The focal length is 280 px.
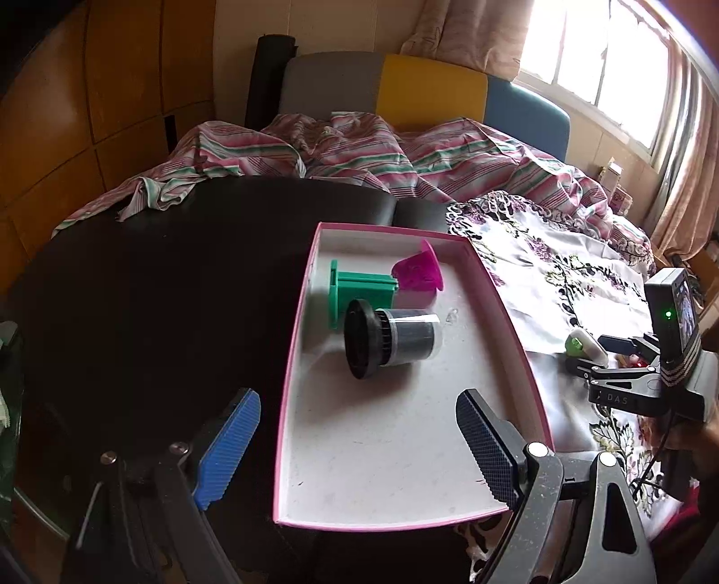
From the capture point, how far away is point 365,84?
71.9 centimetres

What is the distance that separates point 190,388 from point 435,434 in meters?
0.201

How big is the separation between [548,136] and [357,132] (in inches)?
28.72

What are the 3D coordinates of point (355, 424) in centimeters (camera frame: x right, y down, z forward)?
(-0.1, 7.9, 18.8)

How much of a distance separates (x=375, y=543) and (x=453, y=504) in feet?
0.193

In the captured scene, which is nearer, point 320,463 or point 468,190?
point 320,463

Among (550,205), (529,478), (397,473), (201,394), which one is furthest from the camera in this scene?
(550,205)

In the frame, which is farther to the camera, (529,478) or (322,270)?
(322,270)

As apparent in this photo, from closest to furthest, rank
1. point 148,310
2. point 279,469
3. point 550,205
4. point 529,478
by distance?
1. point 529,478
2. point 279,469
3. point 148,310
4. point 550,205

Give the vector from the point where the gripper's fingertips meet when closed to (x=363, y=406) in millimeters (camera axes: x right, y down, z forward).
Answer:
(5, 34, 67)

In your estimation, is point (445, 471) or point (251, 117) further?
point (251, 117)

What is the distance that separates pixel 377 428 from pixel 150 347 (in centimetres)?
22.6

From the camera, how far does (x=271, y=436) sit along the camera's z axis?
0.595 feet

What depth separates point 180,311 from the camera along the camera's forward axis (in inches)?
9.89

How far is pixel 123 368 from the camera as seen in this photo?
0.196 meters

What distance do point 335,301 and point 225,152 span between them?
1.908 feet

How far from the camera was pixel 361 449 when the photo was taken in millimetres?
175

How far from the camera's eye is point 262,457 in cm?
16.9

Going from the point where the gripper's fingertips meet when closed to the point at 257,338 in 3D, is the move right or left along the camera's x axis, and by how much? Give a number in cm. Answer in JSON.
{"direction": "left", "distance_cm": 9.0}

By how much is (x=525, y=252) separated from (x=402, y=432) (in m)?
0.370

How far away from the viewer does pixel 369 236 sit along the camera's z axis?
12.53 inches

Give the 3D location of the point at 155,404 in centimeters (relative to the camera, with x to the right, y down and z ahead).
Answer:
(-17.2, 7.7, 18.1)

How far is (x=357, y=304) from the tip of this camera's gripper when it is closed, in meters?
0.076

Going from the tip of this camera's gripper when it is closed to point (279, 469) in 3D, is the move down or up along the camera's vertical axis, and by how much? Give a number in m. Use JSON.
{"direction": "down", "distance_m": 0.055}

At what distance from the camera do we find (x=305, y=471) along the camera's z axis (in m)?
0.161

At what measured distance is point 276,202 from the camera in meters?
0.420

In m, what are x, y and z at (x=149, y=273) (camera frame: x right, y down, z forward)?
(-0.274, -0.054, 0.287)
